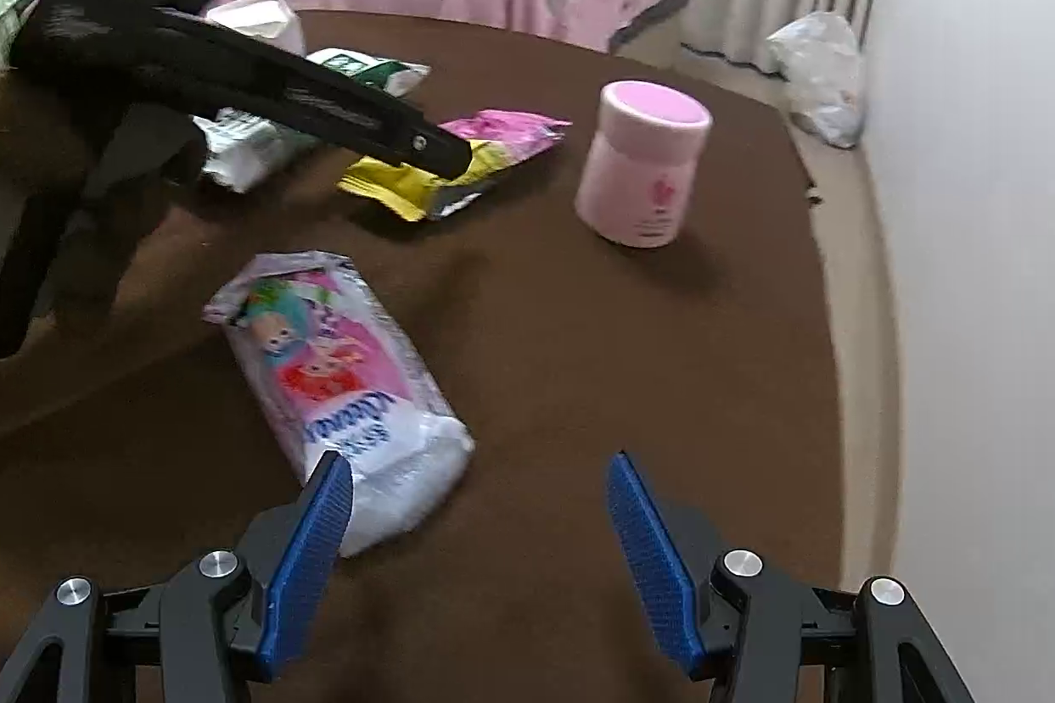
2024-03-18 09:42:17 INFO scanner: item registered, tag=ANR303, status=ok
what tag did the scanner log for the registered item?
the scanner logged the tag ANR303.
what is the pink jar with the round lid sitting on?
the brown tabletop
How wide is the pink cartoon-printed tissue pack at [334, 380] where the fingers would close on it? Report lengths in m.
around 0.053m
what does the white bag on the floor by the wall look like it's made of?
thin plastic
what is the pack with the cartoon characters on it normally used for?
it normally holds tissues for wiping your hands, face or nose.
